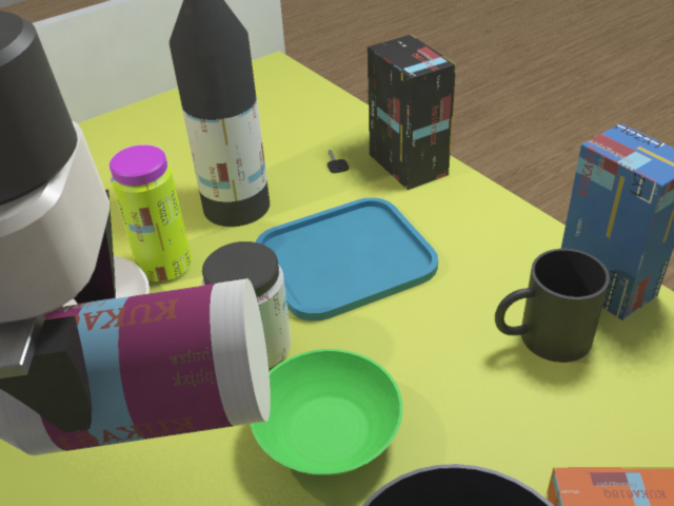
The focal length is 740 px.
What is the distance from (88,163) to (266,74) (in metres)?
0.983

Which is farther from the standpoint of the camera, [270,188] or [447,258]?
[270,188]

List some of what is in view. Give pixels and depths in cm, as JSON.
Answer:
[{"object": "tray", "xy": [349, 257], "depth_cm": 88.1}, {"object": "key", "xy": [336, 164], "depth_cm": 102.9}, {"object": "box", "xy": [410, 110], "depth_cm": 90.3}]

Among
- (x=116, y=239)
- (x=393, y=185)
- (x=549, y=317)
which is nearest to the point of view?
(x=549, y=317)

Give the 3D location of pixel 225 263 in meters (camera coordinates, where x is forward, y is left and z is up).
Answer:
(0.710, 0.106, -0.010)

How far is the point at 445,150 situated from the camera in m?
0.972

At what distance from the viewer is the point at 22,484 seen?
670mm

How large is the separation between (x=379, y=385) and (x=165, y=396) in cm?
40.4

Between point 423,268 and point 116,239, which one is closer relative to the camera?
point 423,268

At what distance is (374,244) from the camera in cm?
89.7

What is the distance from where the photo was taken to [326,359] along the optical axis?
0.726 m

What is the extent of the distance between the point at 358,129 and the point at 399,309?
0.380 meters

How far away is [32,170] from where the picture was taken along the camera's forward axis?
0.257 m

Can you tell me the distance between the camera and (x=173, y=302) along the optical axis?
0.337 m

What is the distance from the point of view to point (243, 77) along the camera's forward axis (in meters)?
0.826

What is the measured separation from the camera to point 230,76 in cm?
81.1

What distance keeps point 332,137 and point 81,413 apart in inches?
32.15

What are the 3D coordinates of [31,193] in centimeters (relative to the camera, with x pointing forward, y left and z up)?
(26.2, 10.8, 2.1)
